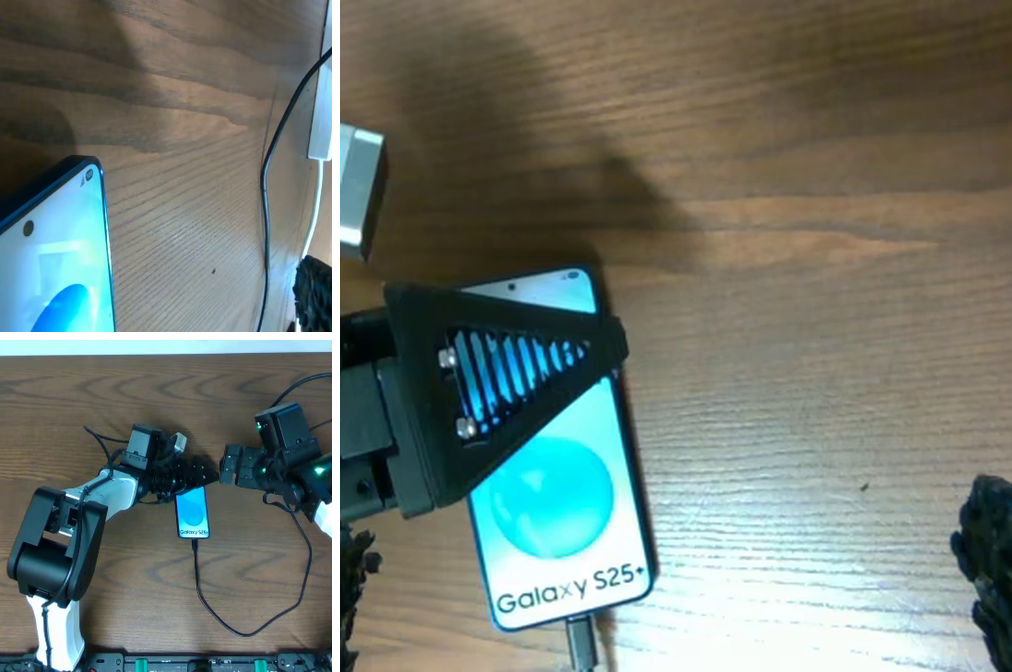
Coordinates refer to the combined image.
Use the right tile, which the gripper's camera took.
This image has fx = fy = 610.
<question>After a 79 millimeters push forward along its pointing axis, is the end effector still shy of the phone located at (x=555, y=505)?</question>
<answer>Yes.</answer>
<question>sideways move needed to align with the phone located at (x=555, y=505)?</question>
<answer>38 millimeters to the left.</answer>
